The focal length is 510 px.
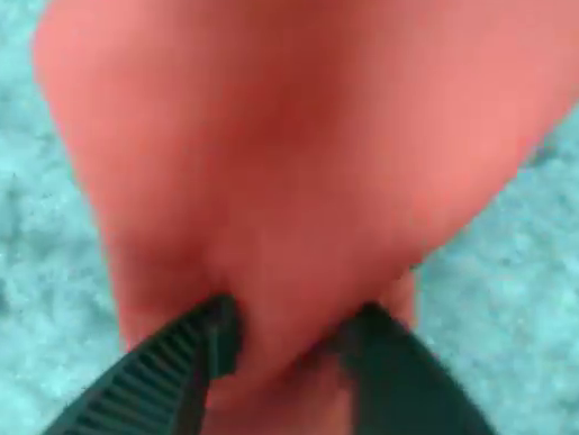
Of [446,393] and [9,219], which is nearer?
[446,393]

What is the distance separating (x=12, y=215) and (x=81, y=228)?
1.9cm

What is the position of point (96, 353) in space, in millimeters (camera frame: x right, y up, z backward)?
(-53, -38, -137)

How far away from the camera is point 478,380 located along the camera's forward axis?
5.70 inches

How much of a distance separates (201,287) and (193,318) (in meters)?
0.012

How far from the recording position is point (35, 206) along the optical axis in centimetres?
13.8

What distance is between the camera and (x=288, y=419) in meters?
0.130

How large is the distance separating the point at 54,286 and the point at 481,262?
0.119 metres

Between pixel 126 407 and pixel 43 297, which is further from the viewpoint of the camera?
pixel 43 297

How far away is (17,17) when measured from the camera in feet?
0.456

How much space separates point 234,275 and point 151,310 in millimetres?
24

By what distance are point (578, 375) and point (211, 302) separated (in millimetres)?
106

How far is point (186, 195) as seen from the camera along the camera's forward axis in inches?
4.88

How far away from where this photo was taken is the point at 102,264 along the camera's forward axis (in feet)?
0.453

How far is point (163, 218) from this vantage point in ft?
0.410

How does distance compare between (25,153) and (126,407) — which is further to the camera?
(25,153)

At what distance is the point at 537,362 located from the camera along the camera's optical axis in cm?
14.6

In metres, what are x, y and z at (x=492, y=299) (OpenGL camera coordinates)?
(0.057, -0.023, -0.146)

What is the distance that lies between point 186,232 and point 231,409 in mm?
47

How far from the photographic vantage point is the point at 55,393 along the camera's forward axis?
13.6cm

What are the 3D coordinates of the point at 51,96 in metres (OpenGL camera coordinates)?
(-0.063, 0.032, -0.132)
